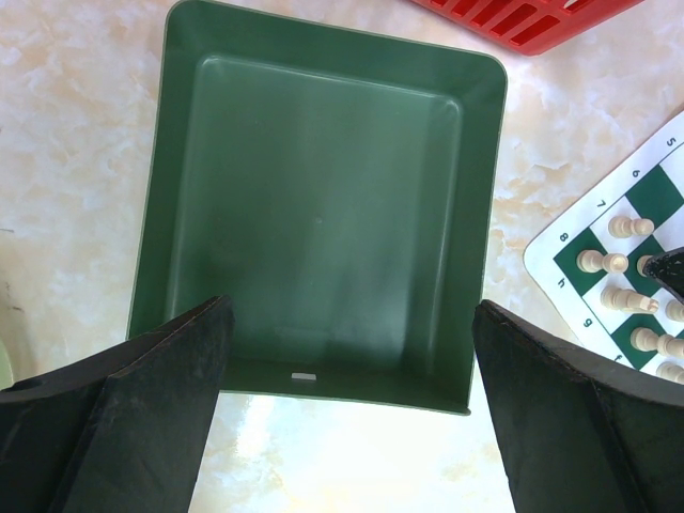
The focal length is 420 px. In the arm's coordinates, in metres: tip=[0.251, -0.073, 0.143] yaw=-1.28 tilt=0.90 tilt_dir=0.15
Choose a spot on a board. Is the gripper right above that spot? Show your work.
Board: at (644, 187)
Spot straight below the gripper: (319, 288)
Gap right in the picture ≈ 0.240 m
Gap up in the picture ≈ 0.071 m
Picture right, in the arm's axes = (cos(yaw), sin(yaw)) = (cos(-1.28), sin(-1.28)) = (0.287, -0.958)
Picture up, in the arm's axes = (-sin(yaw), cos(yaw)) = (0.958, 0.287)
Move = gap right × picture right + gap up × picture up = 0.240 × (0.287, -0.958) + 0.071 × (0.958, 0.287) = (0.137, -0.210) m
Goal = tip + move = (0.251, -0.073) + (0.137, -0.210) = (0.388, -0.283) m
Distance to move = √(0.137² + (-0.210)²) = 0.251 m
Lined up (within 0.02 m)? 0.251 ≥ 0.02, so no
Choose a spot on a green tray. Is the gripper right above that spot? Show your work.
Green tray: at (324, 160)
Spot straight below the gripper: (319, 288)
Gap right in the picture ≈ 0.003 m
Gap up in the picture ≈ 0.085 m
Picture right, in the arm's axes = (cos(yaw), sin(yaw)) = (cos(-1.28), sin(-1.28)) = (0.287, -0.958)
Picture up, in the arm's axes = (-sin(yaw), cos(yaw)) = (0.958, 0.287)
Move = gap right × picture right + gap up × picture up = 0.003 × (0.287, -0.958) + 0.085 × (0.958, 0.287) = (0.082, 0.022) m
Goal = tip + move = (0.251, -0.073) + (0.082, 0.022) = (0.333, -0.051) m
Distance to move = √(0.082² + 0.022²) = 0.085 m
Lined up (within 0.02 m)? 0.085 ≥ 0.02, so no
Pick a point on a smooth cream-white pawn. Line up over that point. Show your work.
Smooth cream-white pawn: at (616, 298)
Spot straight below the gripper: (319, 288)
Gap right in the picture ≈ 0.211 m
Gap up in the picture ≈ -0.010 m
Picture right, in the arm's axes = (cos(yaw), sin(yaw)) = (cos(-1.28), sin(-1.28)) = (0.287, -0.958)
Picture up, in the arm's axes = (-sin(yaw), cos(yaw)) = (0.958, 0.287)
Move = gap right × picture right + gap up × picture up = 0.211 × (0.287, -0.958) + (-0.010) × (0.958, 0.287) = (0.051, -0.205) m
Goal = tip + move = (0.251, -0.073) + (0.051, -0.205) = (0.302, -0.278) m
Distance to move = √(0.051² + (-0.205)²) = 0.211 m
Lined up before moving (within 0.02 m)? 0.211 ≥ 0.02, so no
